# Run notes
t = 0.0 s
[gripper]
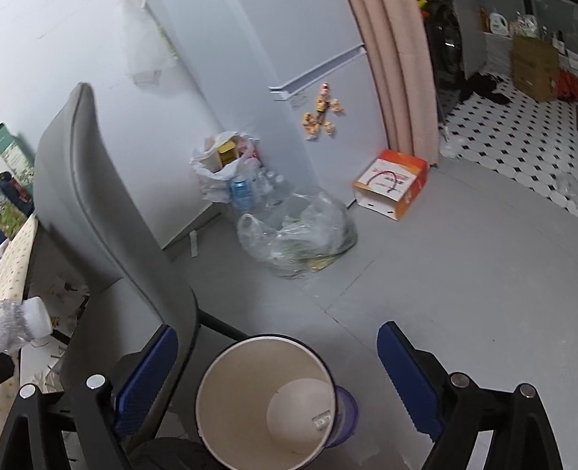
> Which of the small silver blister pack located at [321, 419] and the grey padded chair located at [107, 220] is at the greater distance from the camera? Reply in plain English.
That's the small silver blister pack.
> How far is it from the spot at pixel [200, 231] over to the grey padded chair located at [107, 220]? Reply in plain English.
Close to 1048 mm.
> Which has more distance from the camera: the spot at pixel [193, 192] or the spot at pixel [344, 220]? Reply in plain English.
That's the spot at pixel [193, 192].
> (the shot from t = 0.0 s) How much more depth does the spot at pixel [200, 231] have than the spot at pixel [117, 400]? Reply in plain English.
Close to 1304 mm.
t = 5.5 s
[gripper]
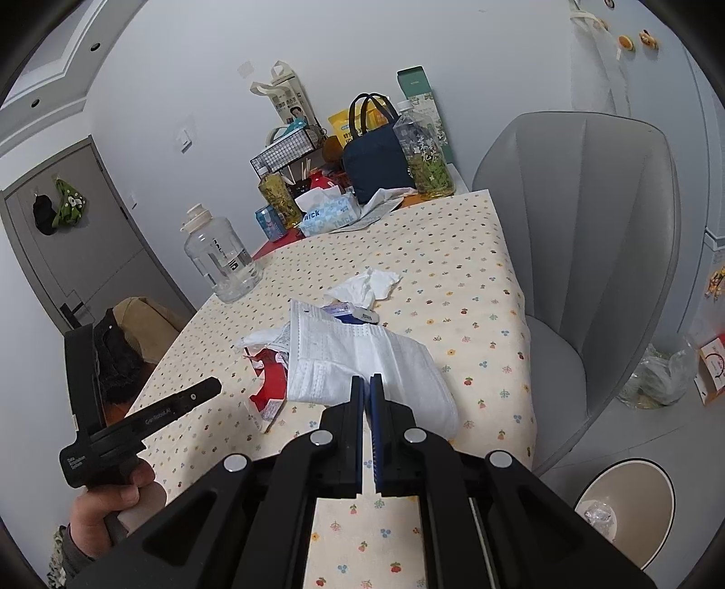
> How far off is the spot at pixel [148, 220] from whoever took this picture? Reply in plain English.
Roughly 1356 mm from the viewpoint.
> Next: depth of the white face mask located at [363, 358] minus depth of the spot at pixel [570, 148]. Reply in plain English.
Around -190 mm, I think.
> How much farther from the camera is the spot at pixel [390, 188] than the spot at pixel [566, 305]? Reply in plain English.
Around 168 mm deeper.
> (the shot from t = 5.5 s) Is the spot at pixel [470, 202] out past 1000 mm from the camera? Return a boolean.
False
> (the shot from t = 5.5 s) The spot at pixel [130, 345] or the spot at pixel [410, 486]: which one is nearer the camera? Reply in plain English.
The spot at pixel [410, 486].
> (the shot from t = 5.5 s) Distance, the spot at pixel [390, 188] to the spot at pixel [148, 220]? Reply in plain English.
~1658 mm
